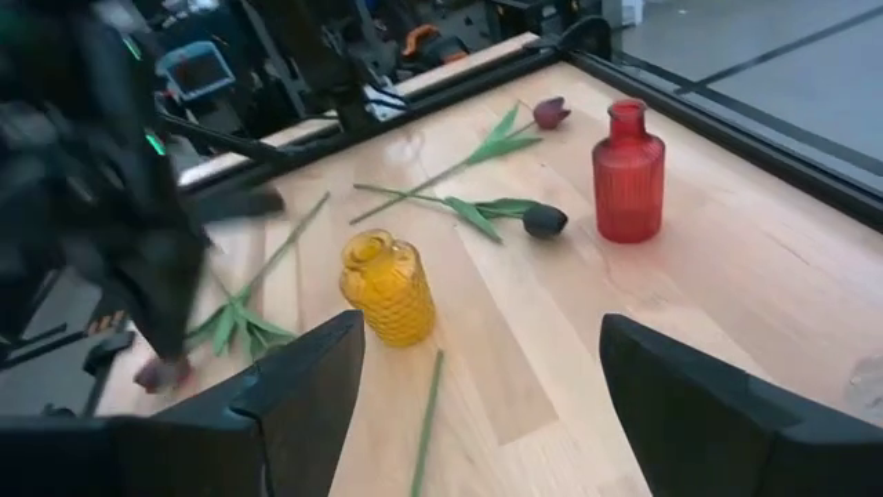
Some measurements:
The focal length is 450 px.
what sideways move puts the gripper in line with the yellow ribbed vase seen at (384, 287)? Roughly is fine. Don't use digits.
Left six centimetres

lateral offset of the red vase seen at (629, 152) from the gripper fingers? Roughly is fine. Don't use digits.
Right fourteen centimetres

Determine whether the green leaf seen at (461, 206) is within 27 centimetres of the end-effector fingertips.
No

